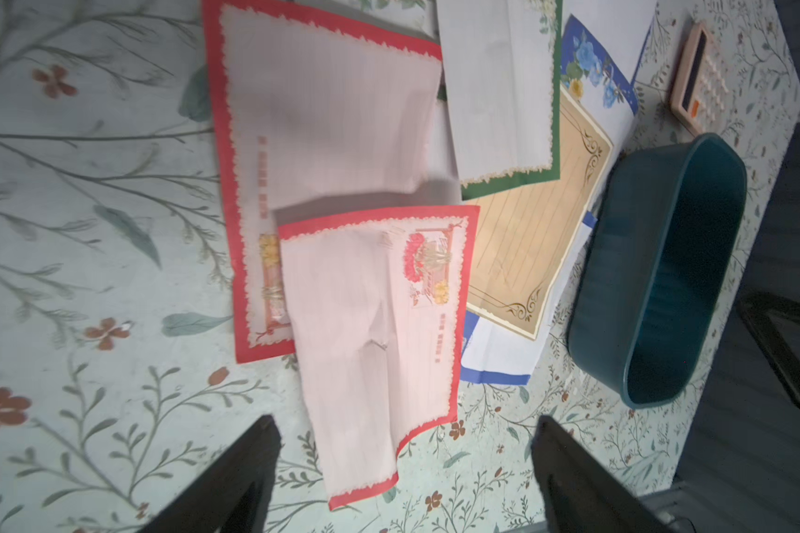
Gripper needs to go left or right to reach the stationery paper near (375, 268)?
Left

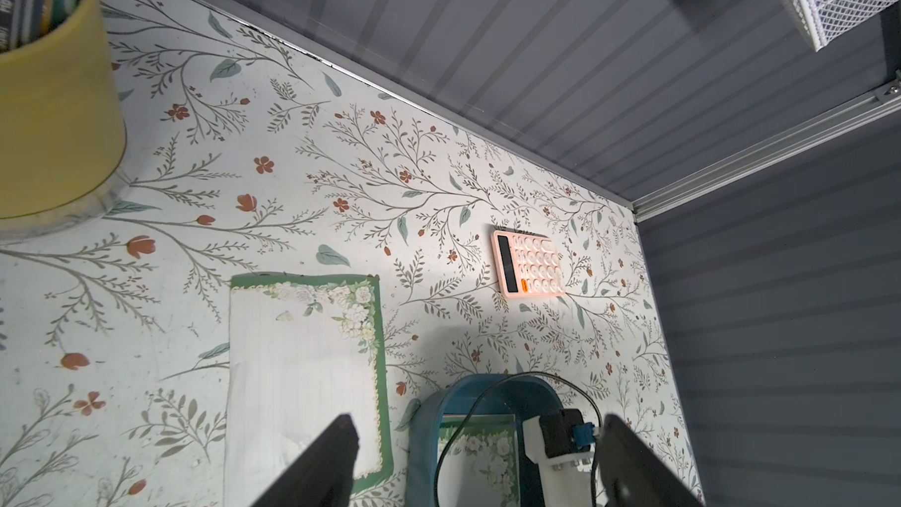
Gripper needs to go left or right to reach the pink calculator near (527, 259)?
Right

